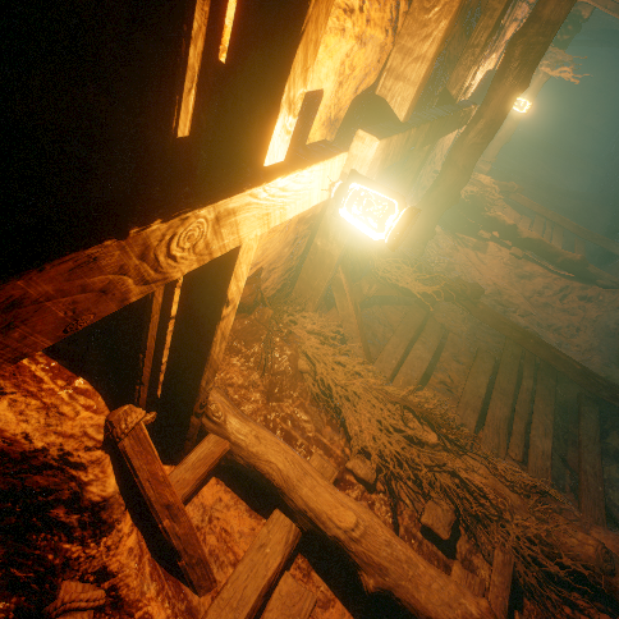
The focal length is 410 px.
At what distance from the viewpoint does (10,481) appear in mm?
1860

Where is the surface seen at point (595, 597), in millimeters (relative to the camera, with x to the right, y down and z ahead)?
(2249, 2257, 3506)

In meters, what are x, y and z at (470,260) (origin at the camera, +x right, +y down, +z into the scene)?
(3.15, -1.00, 8.10)

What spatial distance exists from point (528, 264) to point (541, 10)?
5.18m

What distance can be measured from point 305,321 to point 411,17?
101 inches

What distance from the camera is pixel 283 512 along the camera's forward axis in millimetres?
3063

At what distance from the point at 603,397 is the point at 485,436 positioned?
86.7 inches

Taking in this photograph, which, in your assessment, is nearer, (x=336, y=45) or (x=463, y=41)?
(x=336, y=45)

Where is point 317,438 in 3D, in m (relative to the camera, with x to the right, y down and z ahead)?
(0.06, 1.10, 3.66)

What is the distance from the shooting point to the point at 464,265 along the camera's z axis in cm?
789

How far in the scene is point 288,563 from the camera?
3067mm

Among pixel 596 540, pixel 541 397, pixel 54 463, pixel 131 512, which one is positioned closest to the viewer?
pixel 54 463

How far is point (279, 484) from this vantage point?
2.99 m

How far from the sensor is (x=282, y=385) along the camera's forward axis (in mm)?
3765

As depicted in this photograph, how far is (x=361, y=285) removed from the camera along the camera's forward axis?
16.3 feet

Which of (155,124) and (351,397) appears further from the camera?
(351,397)

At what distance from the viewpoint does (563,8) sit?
12.9ft

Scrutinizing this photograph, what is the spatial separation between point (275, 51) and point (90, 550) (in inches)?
96.3

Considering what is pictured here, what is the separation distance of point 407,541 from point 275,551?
1.23m

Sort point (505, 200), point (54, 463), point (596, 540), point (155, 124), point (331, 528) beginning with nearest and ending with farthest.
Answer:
point (155, 124) < point (54, 463) < point (331, 528) < point (596, 540) < point (505, 200)

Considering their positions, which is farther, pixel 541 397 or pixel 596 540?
pixel 541 397

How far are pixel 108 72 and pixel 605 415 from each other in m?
6.73

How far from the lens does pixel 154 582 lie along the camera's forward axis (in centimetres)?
235
